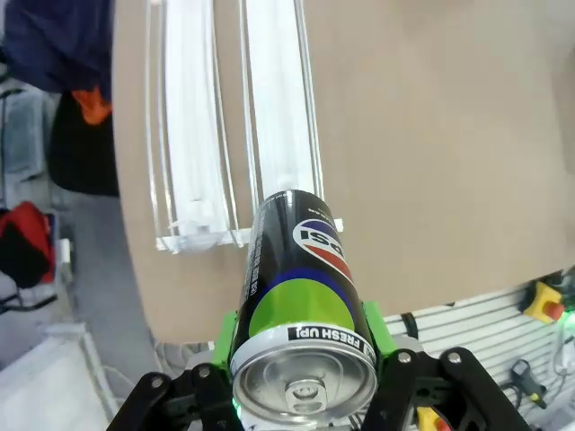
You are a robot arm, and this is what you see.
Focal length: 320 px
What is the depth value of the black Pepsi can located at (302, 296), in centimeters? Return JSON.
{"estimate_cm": 12.4}

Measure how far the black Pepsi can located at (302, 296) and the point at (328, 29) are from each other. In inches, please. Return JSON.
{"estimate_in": 15.8}

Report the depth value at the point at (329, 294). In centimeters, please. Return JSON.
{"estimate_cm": 12.8}

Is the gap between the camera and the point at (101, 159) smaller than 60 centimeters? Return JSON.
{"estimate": false}

